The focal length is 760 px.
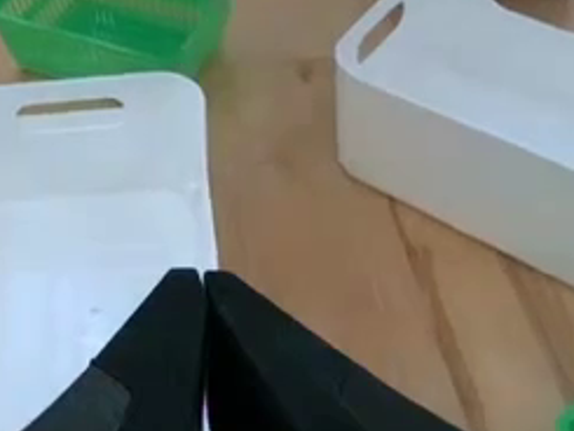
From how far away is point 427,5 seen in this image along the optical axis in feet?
1.616

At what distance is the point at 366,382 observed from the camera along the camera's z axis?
7.5 centimetres

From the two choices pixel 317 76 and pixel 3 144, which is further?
pixel 317 76

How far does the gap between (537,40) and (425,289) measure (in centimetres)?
17.6

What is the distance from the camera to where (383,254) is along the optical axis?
438 mm

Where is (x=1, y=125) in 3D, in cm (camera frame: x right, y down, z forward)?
(-14.9, -4.7, 37.8)

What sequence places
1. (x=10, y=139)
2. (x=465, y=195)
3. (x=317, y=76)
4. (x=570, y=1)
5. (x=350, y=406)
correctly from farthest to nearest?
1. (x=570, y=1)
2. (x=317, y=76)
3. (x=465, y=195)
4. (x=10, y=139)
5. (x=350, y=406)

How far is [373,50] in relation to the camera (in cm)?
47.7

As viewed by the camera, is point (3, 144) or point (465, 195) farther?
point (465, 195)

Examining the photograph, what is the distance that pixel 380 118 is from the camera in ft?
1.381

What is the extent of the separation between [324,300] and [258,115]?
0.484 feet

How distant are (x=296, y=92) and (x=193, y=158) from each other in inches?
5.68

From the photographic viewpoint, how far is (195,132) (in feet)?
1.282

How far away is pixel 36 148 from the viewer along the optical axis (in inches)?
15.45

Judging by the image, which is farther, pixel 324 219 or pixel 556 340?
pixel 324 219

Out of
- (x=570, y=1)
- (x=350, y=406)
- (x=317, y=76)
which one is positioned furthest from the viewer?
(x=570, y=1)

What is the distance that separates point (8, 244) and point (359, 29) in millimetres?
234

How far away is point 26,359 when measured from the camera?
35.7 centimetres

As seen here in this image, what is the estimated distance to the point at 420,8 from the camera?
49.1 centimetres

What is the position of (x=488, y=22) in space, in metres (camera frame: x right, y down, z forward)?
(0.121, -0.120, 0.496)

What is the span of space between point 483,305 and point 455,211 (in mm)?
54

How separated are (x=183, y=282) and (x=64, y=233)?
0.329 meters

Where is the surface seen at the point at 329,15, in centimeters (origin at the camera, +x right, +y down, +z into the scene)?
(3.0, -15.0, 57.8)
